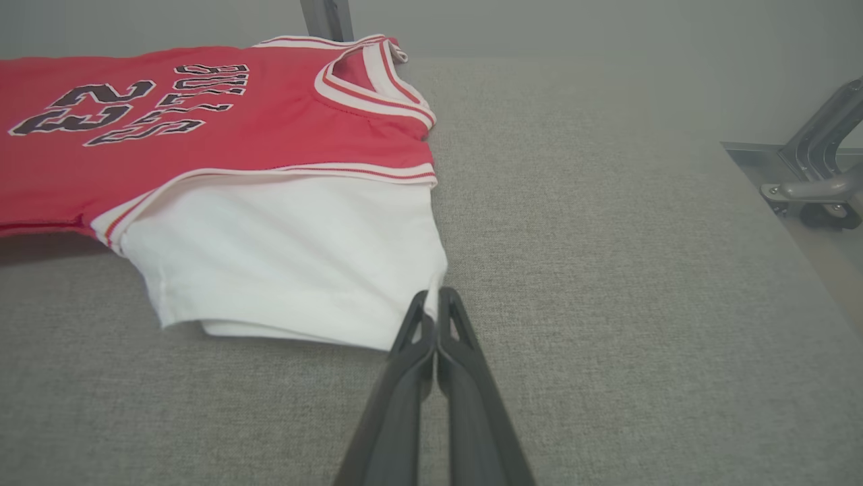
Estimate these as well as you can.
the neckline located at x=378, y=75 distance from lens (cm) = 24
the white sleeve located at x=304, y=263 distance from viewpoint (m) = 0.13
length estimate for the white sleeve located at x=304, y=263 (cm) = 13
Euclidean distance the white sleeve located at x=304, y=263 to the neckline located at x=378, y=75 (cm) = 17
